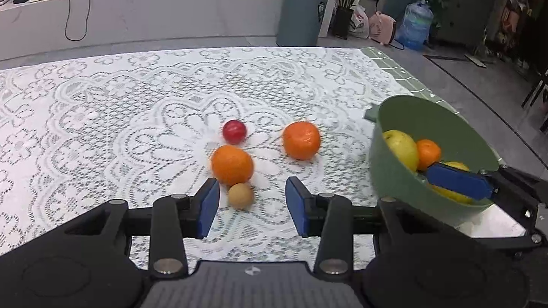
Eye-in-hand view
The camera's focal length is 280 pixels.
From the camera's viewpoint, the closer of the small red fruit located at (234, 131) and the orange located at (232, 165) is the orange.
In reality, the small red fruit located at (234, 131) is 1.2 inches wide.
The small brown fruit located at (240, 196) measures 1.0 inches across.
